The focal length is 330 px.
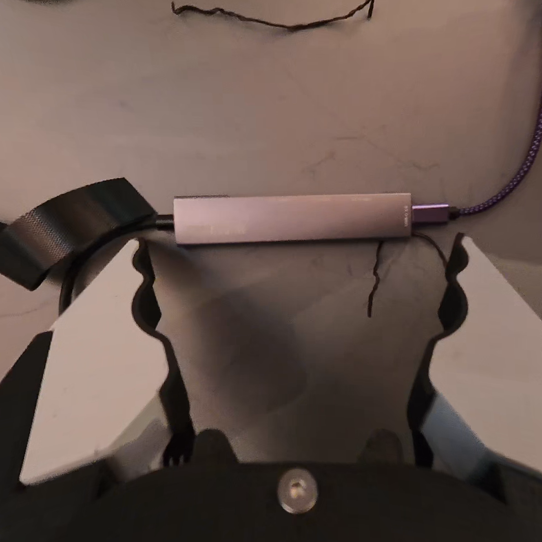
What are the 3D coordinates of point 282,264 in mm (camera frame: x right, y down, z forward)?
(7, -4, 153)

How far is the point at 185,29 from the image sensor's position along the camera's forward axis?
14.2 centimetres

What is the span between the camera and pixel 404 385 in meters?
0.16

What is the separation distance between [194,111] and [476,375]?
14.3 centimetres

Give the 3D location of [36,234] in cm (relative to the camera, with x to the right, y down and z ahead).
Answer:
(-8.3, -1.4, 12.6)

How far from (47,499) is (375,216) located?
0.449 ft

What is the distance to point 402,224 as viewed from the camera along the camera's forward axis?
5.73 inches

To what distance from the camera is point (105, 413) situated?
6.8 cm

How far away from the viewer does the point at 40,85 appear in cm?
14.3

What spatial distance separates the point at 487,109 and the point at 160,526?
19.3 cm

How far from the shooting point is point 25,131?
0.475ft

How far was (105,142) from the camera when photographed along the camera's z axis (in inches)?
5.74

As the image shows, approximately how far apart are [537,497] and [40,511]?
0.253 feet

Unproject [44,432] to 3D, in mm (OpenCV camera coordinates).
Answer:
(-41, 29, 66)

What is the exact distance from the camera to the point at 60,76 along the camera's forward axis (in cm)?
14.3

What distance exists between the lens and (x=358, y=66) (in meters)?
0.14
